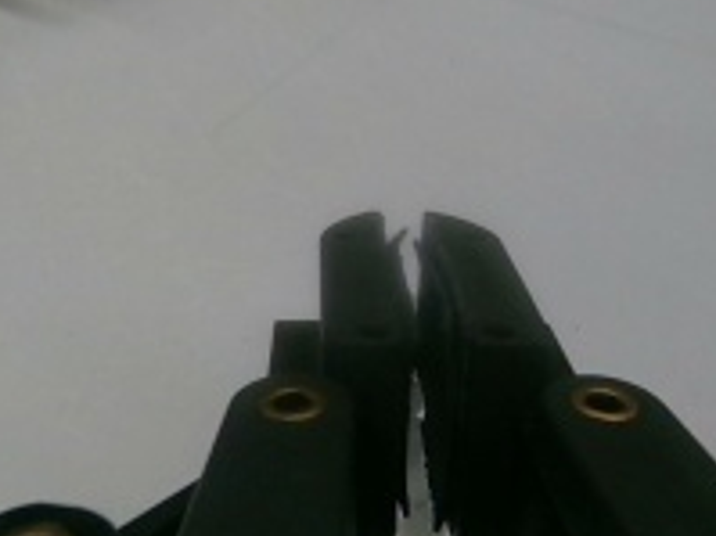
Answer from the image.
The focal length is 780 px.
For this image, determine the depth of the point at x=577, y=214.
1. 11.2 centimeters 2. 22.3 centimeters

2.

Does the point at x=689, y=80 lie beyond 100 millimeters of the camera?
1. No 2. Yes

2.

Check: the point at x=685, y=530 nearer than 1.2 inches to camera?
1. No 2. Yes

1.

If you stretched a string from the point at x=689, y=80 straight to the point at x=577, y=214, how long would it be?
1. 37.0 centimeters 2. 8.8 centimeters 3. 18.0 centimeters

2.

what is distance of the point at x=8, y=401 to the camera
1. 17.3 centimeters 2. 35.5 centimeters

1.

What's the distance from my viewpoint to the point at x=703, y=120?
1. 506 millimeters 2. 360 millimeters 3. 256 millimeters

3.

